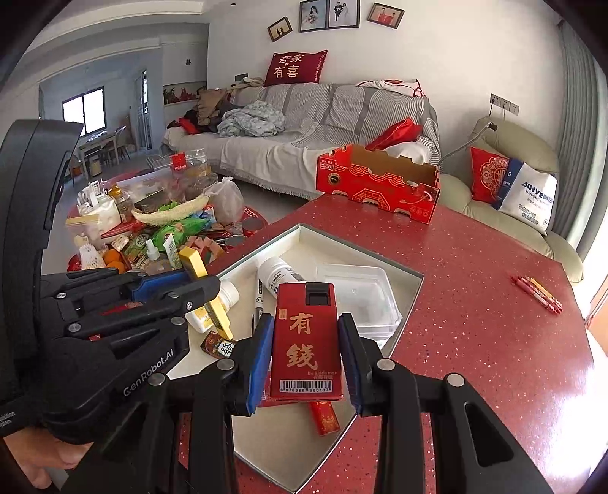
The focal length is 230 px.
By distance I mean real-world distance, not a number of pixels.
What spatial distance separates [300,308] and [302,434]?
129 mm

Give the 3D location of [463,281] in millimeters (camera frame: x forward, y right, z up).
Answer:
(331, 266, -35)

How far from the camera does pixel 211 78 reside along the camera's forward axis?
240.2 cm

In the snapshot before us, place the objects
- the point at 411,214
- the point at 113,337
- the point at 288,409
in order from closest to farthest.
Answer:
the point at 113,337, the point at 288,409, the point at 411,214

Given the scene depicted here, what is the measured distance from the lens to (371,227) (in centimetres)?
44.5

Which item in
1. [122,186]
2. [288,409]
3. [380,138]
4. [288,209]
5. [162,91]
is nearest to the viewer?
[288,409]

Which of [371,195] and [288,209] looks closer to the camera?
[371,195]

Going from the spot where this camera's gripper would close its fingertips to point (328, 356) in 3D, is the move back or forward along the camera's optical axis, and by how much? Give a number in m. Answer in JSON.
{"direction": "back", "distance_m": 0.024}

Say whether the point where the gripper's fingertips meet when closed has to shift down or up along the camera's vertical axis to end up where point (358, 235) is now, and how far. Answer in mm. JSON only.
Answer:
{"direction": "up", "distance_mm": 82}

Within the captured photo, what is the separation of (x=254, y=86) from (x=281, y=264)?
103.03 inches

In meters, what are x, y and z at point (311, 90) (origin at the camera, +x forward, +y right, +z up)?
(1.657, 0.039, 1.482)

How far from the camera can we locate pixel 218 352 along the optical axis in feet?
0.679

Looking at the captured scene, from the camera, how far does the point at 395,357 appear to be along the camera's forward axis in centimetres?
22.9

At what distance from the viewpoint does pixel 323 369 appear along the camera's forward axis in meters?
0.100

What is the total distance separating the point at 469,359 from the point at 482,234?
0.397m

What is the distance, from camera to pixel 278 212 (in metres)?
1.460

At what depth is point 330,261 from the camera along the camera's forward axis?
349 mm

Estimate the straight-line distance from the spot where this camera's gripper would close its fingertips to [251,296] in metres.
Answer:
0.171

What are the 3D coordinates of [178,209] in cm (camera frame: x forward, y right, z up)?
(57.9, -35.9, 14.4)

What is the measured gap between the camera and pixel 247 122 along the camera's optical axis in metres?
1.628

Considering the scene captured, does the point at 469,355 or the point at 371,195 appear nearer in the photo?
the point at 469,355

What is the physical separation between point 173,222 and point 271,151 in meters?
1.067

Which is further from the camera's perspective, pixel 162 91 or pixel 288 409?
pixel 162 91

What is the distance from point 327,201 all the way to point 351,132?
1346mm

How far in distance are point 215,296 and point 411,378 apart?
0.133 m

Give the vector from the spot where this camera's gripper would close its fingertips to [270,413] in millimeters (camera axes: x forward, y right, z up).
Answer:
(46, -33, -100)

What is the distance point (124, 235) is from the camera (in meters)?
0.600
